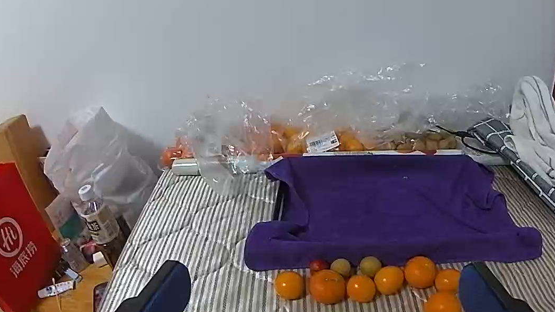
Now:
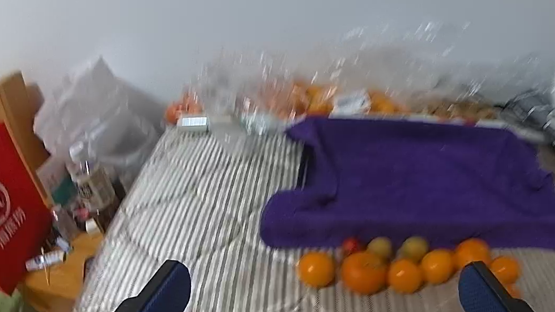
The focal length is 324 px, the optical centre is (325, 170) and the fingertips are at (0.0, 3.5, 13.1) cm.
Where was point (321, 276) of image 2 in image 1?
[292, 291]
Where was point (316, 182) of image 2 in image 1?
[290, 215]
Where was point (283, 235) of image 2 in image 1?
[262, 259]
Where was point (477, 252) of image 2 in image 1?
[423, 268]
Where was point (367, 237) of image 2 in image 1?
[331, 258]
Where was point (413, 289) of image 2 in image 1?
[368, 299]
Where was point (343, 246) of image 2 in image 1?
[311, 266]
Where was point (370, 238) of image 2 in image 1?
[333, 259]
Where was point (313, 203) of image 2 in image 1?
[286, 232]
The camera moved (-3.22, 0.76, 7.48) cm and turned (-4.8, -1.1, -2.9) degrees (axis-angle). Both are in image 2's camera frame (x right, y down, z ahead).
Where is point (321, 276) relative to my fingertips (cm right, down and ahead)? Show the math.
Match in image 1: (292, 291)
Lens distortion: too large to triangulate
Depth by eye ≈ 27.7 cm
Right of the camera ≈ -0.4 cm
Down from the camera ≈ 9.4 cm
From the fingertips = (right, down, depth) − fingertips = (-0.4, 9.4, 27.7) − (0.0, 3.5, 13.1) = (-0.4, 5.9, 14.6) cm
Would closing now pinch that exact spot? no
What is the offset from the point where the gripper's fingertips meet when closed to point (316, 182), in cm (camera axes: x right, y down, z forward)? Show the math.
Match in image 1: (290, 215)
Lens distortion: small
Corrected for the turn = (290, 215) rotated by (4.8, 1.1, 2.9) degrees = (295, 186)
Parallax in x = 295 − 316 = -21 px
Pixels from centre = 295 − 325 = -30 px
Depth = (focal length × move right − pixels from centre × move ahead) / parallax = (324 × (-3.22) − (-30) × 7.48) / (-21) = (-1043.28 − (-224.4)) / (-21) = -818.88 / (-21) = 39.0 cm
Right of the camera = (x − centre x) × depth / focal length = (316 − 325) × 39.0 / 324 = -1.1 cm
Down from the camera = (y − centre y) × depth / focal length = (182 − 170) × 39.0 / 324 = 1.4 cm
From the fingertips = (right, down, depth) − fingertips = (-1.1, 1.4, 39.0) − (0.0, 3.5, 13.1) = (-1.1, -2.1, 25.9) cm
Would closing now pinch that exact spot? no
